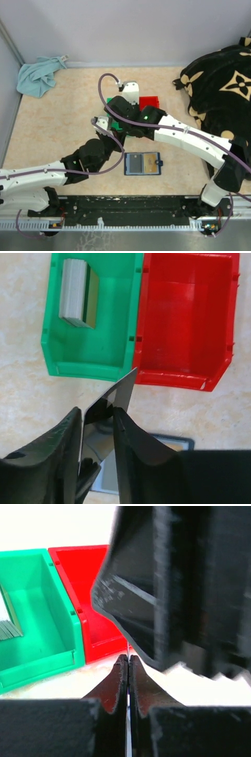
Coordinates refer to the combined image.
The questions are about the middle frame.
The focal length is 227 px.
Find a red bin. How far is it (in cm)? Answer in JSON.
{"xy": [185, 315], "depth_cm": 35.8}
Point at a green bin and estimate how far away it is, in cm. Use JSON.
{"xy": [48, 331], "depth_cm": 29.1}
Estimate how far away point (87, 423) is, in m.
0.139
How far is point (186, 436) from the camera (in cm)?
35.4
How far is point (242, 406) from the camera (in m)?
0.352
